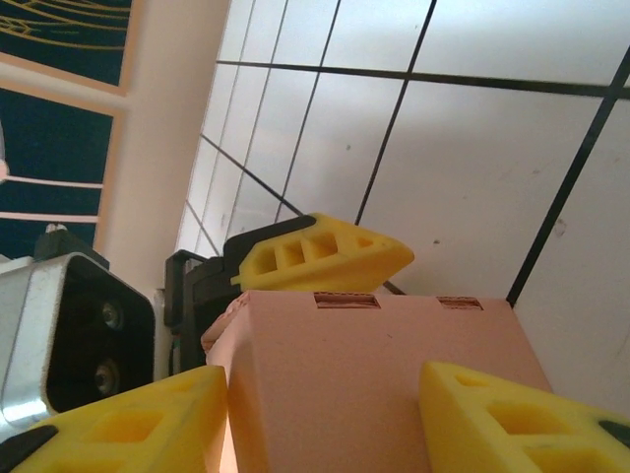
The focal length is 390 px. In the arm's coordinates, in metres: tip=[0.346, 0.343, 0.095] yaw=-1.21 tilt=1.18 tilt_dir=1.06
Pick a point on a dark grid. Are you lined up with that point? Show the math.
Dark grid: at (613, 93)
Where the gripper would land if lowered vertically: (323, 384)
Offset right in the picture ≈ 0.049 m
Offset up in the picture ≈ 0.084 m
Picture right, in the arm's axes = (cos(yaw), sin(yaw)) = (cos(-1.21), sin(-1.21)) = (0.353, -0.936)
Picture up, in the arm's axes = (-sin(yaw), cos(yaw)) = (0.936, 0.353)
Move = offset right × picture right + offset up × picture up = 0.049 × (0.353, -0.936) + 0.084 × (0.936, 0.353) = (0.096, -0.016) m
New position = tip + move = (0.346, 0.343) + (0.096, -0.016) = (0.442, 0.327) m
Length of the move = √(0.096² + (-0.016)²) = 0.097 m
Lined up (within 0.02 m)? 0.097 ≥ 0.02, so no
